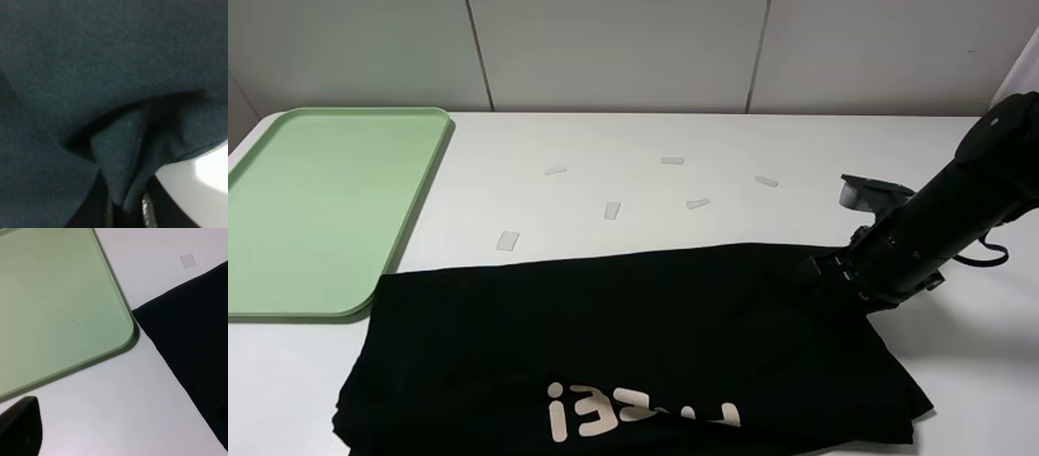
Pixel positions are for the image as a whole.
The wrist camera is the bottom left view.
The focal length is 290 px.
Q: Do you think the tray seen at (48, 300) or point (126, 374) is closer to the camera?
A: point (126, 374)
Q: Which is farther away in this picture, point (162, 339) or point (60, 297)?
A: point (60, 297)
Q: Determine whether point (215, 317) or point (33, 332) is closer to the camera.
A: point (215, 317)
Q: From the camera's point of view, is point (125, 299) more than 60 cm away? Yes or no?
A: no
Q: What's the depth of point (111, 357) in this frame? In cm, please.
A: 41.2 cm
